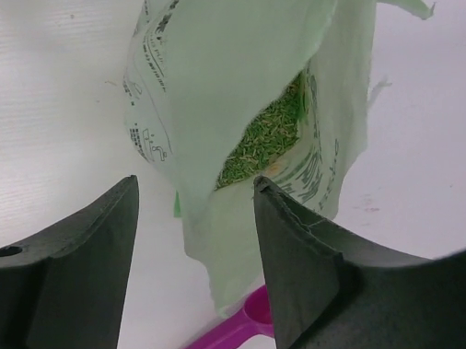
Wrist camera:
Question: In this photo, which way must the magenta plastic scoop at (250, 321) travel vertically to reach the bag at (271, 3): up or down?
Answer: Up

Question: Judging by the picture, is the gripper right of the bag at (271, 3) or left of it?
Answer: Left

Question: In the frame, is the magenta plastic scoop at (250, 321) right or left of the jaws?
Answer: Right

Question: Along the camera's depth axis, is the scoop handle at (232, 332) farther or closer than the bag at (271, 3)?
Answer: Farther

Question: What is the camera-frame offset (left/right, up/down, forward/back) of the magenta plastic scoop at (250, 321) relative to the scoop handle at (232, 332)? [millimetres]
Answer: Right: 19 millimeters, up: 13 millimeters, back: 3 millimeters

